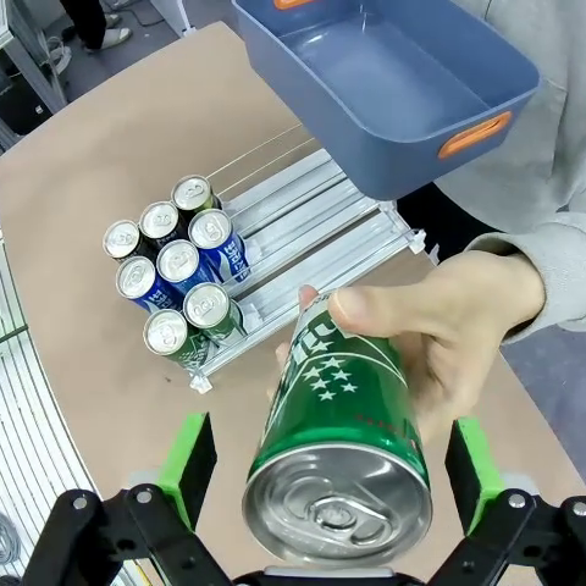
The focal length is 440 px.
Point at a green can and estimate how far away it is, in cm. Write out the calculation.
Location: (210, 310)
Endpoints: (200, 330), (231, 299)
Apparent size = √((231 − 200)² + (330 − 299)²) = 44 px
Real size ≈ 4.8 cm
Distance from the camera = focal length × real size ÷ apparent size = 440 × 4.8 ÷ 44 = 48.0 cm
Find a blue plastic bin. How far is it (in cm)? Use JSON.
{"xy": [409, 88], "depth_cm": 42.2}
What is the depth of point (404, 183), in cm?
35.6
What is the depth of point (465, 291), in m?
0.23
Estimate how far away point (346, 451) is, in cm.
9.9
